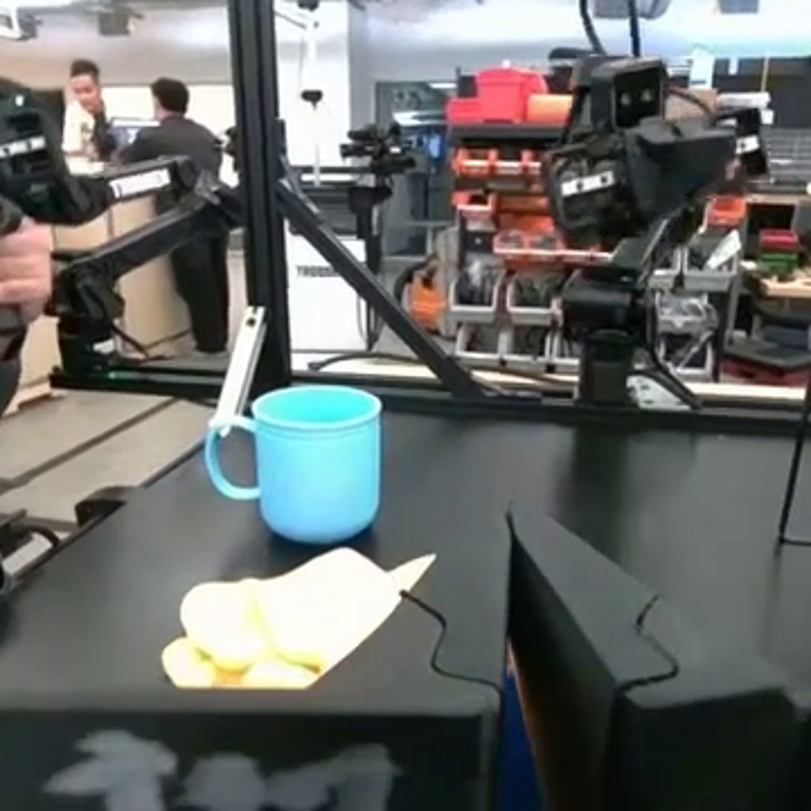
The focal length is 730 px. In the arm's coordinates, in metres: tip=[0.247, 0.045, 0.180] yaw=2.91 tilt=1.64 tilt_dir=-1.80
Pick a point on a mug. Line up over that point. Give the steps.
Mug: at (316, 426)
Going straight down, the gripper lands: below the image
Offset right in the image ~ -0.085 m
Offset up in the image ~ 0.348 m
Image right, in the arm's axes = (cos(yaw), sin(yaw)) = (cos(2.91), sin(2.91)) = (-0.973, 0.230)
Image up, in the arm's axes = (-sin(yaw), cos(yaw)) = (-0.230, -0.973)
Move = offset right * image right + offset up * image up = -0.085 * (-0.973, 0.230) + 0.348 * (-0.230, -0.973) = (0.003, -0.358) m
Goal = tip + move = (0.247, 0.045) + (0.003, -0.358) = (0.250, -0.313) m
Length of the move = sqrt(0.003**2 + (-0.358)**2) = 0.358 m
Lined up before the move (within 0.02 m)? 0.358 >= 0.02, so no
